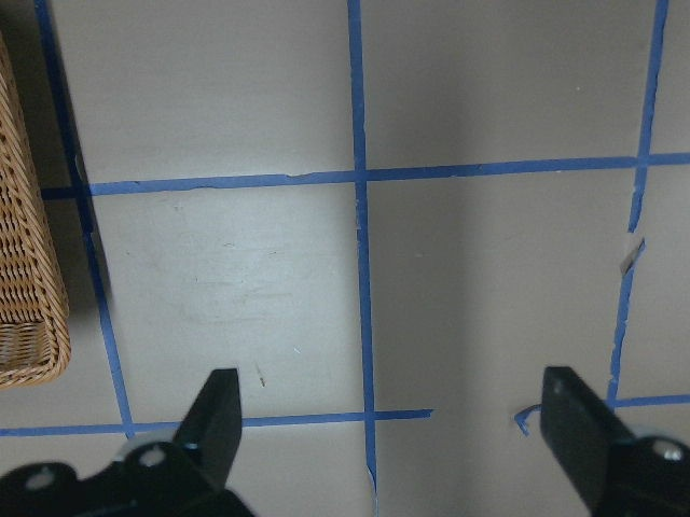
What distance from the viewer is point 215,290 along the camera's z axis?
1.476ft

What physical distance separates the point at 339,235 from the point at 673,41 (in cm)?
30.6

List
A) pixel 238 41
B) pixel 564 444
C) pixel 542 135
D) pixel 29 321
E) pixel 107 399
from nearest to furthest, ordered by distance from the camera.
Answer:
pixel 564 444
pixel 238 41
pixel 542 135
pixel 29 321
pixel 107 399

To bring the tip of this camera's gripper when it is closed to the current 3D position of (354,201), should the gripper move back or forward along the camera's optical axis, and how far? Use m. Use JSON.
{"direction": "forward", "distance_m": 0.268}

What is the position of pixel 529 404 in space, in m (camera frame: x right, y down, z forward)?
(0.172, 0.144, 0.491)

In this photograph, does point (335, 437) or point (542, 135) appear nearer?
point (542, 135)

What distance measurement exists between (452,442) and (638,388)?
0.616 feet

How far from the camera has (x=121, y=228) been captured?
43.1cm

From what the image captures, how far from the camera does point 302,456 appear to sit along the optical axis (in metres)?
0.506

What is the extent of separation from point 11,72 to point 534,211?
1.370 feet

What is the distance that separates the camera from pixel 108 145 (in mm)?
410

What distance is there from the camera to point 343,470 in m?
0.512

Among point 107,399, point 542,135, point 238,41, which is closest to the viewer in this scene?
point 238,41

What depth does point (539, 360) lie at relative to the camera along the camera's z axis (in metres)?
0.477

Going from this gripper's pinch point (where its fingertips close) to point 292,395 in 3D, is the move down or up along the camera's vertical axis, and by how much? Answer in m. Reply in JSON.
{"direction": "down", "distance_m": 0.095}

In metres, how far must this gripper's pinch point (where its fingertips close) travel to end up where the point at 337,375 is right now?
0.329

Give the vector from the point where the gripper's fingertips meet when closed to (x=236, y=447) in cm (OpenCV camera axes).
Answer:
(-4.4, 1.4, -1.9)

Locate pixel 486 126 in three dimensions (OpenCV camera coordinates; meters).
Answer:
(0.108, -0.106, 0.411)

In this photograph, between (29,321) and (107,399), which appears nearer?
(29,321)

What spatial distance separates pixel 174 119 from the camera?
404 mm

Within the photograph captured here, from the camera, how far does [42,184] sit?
41.8 cm

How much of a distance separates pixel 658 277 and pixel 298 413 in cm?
35.6

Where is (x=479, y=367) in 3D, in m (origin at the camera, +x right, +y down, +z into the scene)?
(0.119, 0.106, 0.478)

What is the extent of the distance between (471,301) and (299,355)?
0.548ft

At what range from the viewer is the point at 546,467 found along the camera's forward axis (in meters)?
0.515

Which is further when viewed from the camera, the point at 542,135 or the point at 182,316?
the point at 182,316

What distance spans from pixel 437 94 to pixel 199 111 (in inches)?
7.47
